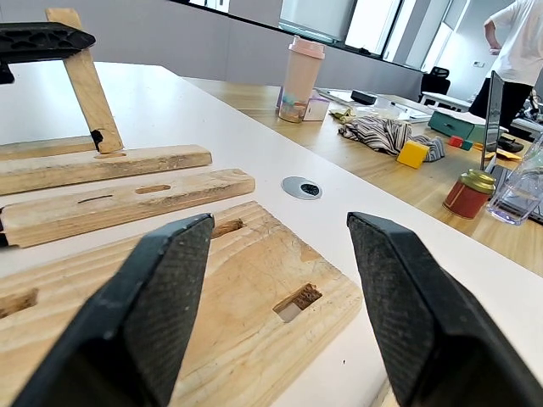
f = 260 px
Question: For this image, determine the depth of the yellow block seen at <413, 153>. Answer in centimetres. Leave out the unit.
Answer: 53

Question: For this image, determine the depth of the point at <155, 190>. Answer in centimetres. Leave out the unit.
Answer: 26

Question: For this image, determine the depth of the point at <344, 296>. Answer in centimetres. Leave out the unit.
Answer: 18

Question: For this image, determine the depth of the point at <251, 243>. Answer in centimetres. Leave out the unit.
Answer: 20

Question: For this image, determine the depth of the point at <262, 286>. Answer in centimetres. Leave out the unit.
Answer: 17

Question: For this image, determine the depth of the point at <300, 248>. Answer in centimetres. Leave out the unit.
Answer: 21

Question: Give the depth of the point at <471, 225> relative to the camera. Answer in centimetres. Leave out the unit.
Answer: 38

Question: What's the depth to the point at <430, 275>, in centimetres? Leave out the unit.
Answer: 6

